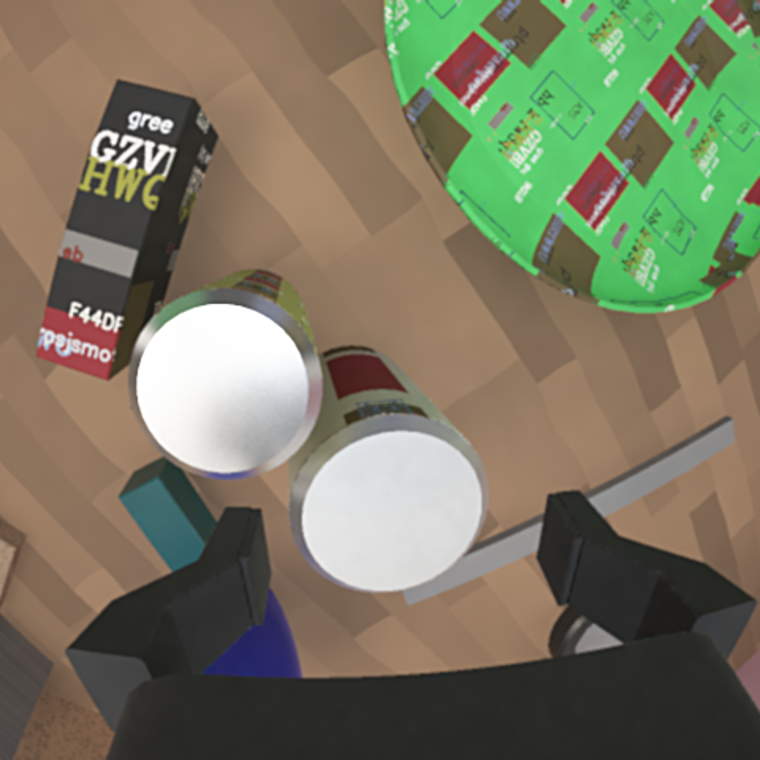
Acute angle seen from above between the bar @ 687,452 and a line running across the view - 19 degrees
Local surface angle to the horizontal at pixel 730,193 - 25 degrees
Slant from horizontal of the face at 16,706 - 90 degrees
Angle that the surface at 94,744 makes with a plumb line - 0 degrees
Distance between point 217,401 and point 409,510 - 69 millimeters
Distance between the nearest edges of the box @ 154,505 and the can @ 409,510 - 65 millimeters
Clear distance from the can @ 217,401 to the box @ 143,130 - 21 millimeters
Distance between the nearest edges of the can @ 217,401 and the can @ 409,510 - 7 millimeters
